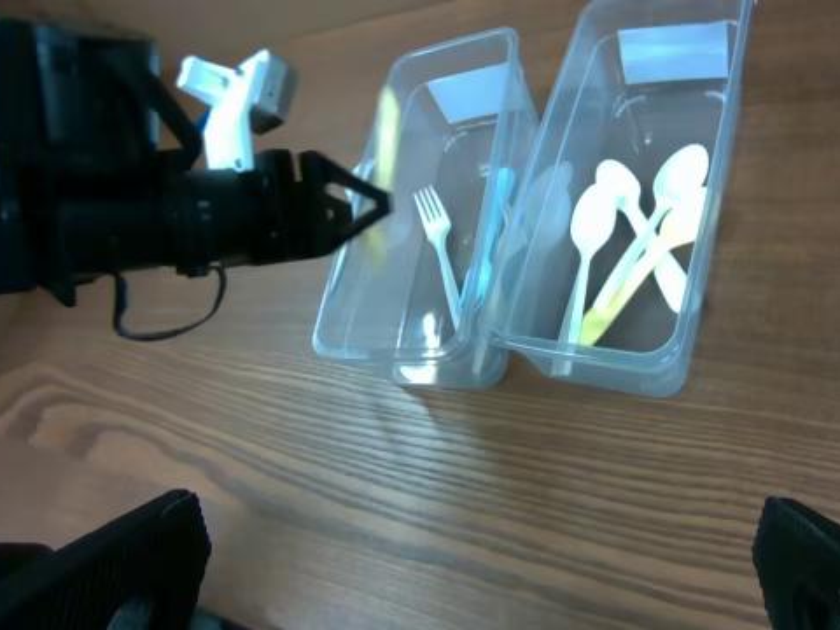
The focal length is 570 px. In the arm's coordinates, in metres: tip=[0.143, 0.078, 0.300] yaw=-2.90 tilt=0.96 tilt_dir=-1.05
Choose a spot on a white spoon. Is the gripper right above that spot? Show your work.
White spoon: pixel (615, 177)
Spot straight below the gripper: (667, 584)
Gap right in the image ≈ 0.001 m
Gap up in the image ≈ 0.315 m
Image right, in the arm's axes = (cos(yaw), sin(yaw)) = (cos(-2.90), sin(-2.90)) = (-0.971, -0.239)
Image up, in the arm's axes = (-sin(yaw), cos(yaw)) = (0.239, -0.971)
Move = gap right × image right + gap up × image up = 0.001 × (-0.971, -0.239) + 0.315 × (0.239, -0.971) = (0.074, -0.306) m
Target = tip + move = (0.143, 0.078) + (0.074, -0.306) = (0.217, -0.228) m
Length of the move = √(0.074² + (-0.306)²) = 0.315 m
Lined up (within 0.02 m)? 0.315 ≥ 0.02, so no
